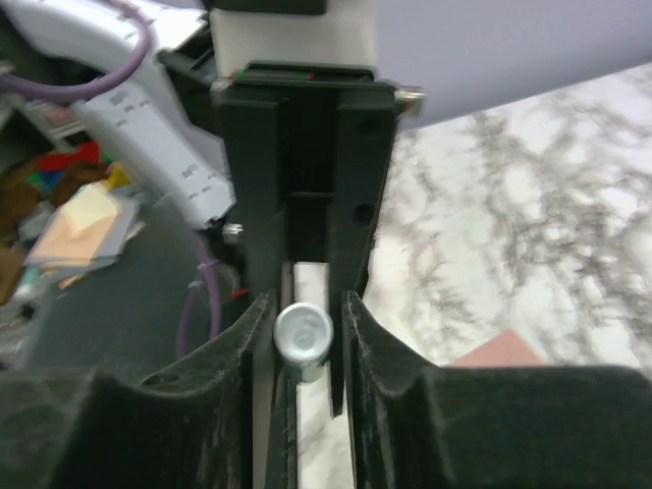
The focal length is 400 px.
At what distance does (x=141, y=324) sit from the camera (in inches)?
25.22

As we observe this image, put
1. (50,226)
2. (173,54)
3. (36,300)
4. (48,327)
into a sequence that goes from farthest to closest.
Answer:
(50,226) → (36,300) → (48,327) → (173,54)

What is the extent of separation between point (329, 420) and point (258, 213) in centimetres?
38.1

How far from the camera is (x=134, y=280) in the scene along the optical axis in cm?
70.8

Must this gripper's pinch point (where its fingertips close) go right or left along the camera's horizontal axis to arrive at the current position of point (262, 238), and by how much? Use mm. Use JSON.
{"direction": "left", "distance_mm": 20}

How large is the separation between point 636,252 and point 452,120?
367 millimetres

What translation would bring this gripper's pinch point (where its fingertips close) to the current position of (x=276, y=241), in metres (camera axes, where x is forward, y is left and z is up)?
(0.004, 0.014, 0.022)

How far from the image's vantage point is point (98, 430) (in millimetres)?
37

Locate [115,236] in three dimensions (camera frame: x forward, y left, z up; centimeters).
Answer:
(77.4, 41.7, 2.1)

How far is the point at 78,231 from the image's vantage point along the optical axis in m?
0.806

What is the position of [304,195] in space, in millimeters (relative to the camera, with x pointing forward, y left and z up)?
(176, 11, 23)

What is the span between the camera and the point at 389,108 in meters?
0.134

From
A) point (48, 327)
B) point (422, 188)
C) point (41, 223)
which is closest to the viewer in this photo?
point (422, 188)

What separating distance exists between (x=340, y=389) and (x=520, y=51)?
0.725 metres

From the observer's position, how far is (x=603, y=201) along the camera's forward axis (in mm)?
528

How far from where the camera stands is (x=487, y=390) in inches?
1.27

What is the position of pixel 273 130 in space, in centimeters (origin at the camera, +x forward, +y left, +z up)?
(13.7, 1.9, 4.0)

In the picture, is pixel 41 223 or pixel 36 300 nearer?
pixel 36 300

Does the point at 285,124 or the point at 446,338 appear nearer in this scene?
the point at 285,124

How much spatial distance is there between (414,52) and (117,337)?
2.232ft

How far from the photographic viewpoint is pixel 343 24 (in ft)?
0.460

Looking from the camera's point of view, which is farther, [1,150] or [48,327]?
[1,150]

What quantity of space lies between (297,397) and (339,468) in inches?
3.81

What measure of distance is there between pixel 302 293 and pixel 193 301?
0.607 ft

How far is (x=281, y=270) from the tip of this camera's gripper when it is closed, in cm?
1.8

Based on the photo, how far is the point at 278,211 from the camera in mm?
150

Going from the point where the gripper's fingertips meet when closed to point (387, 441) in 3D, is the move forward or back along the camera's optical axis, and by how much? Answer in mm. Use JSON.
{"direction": "back", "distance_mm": 94}
